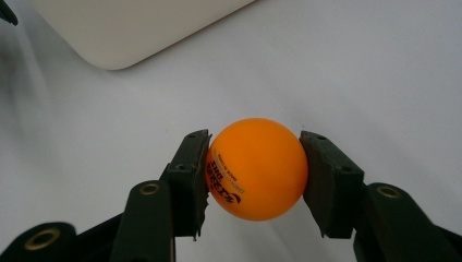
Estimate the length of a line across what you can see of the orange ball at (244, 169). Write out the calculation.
Physical size ≈ 3.6 cm
Edge pixels: (206, 169), (307, 169)
Size in the image = 307 - 206 = 101 px
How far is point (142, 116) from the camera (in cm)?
19.3
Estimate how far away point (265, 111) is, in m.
0.185
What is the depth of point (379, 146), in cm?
16.6
